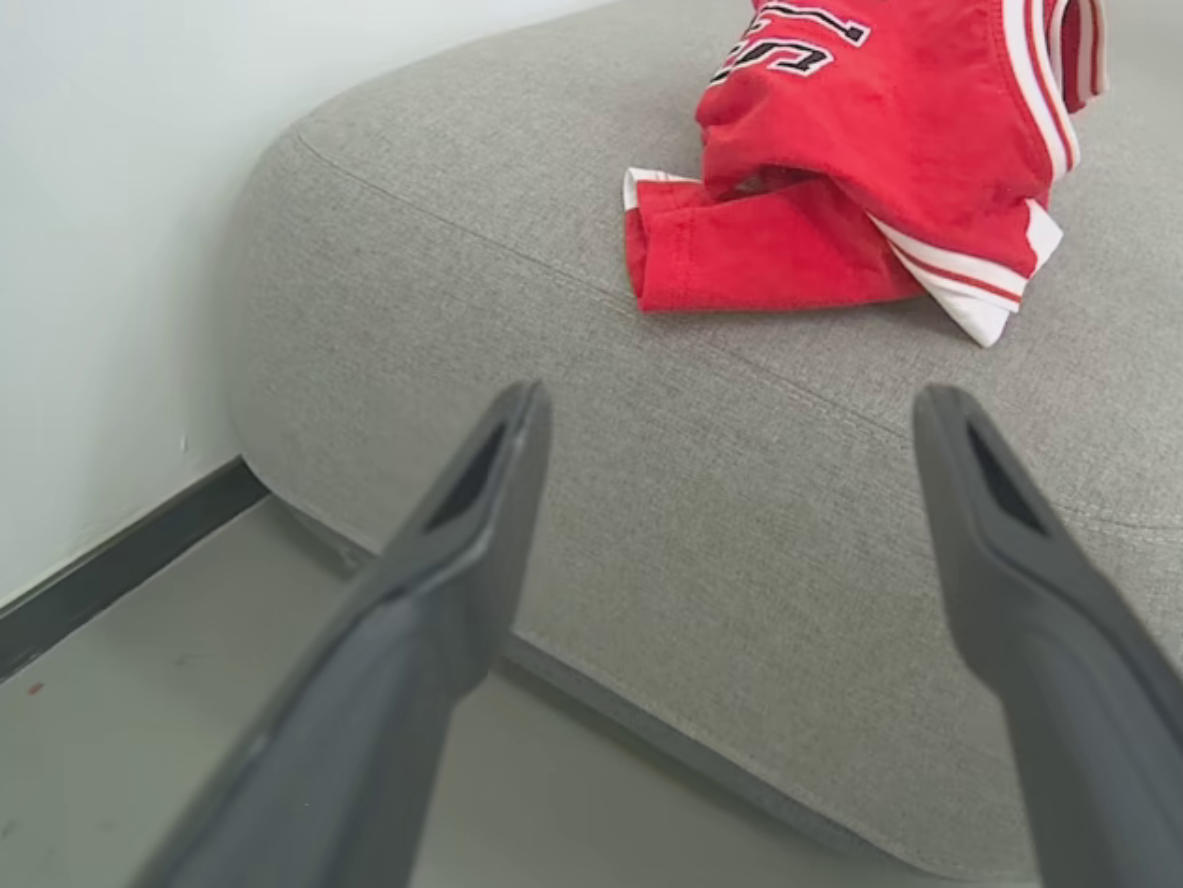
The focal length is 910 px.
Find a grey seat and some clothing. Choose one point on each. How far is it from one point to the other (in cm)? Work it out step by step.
Grey seat: at (731, 614), depth ≈ 42.1 cm
Clothing: at (905, 81), depth ≈ 40.1 cm
Offset across the image ≈ 25.4 cm
Depth offset = 42.1 − 40.1 = 2.0 cm
Total distance = √(offset across the image² + depth offset²) = √(25.4² + 2.0²) = 25.5 cm
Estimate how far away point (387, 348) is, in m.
0.44
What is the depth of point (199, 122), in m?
0.49
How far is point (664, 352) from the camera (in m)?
0.40
